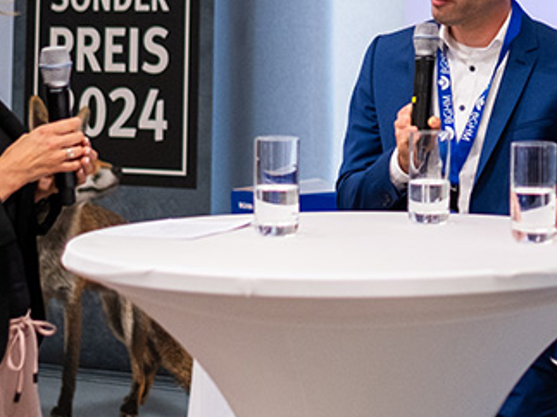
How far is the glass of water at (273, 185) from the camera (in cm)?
200.2
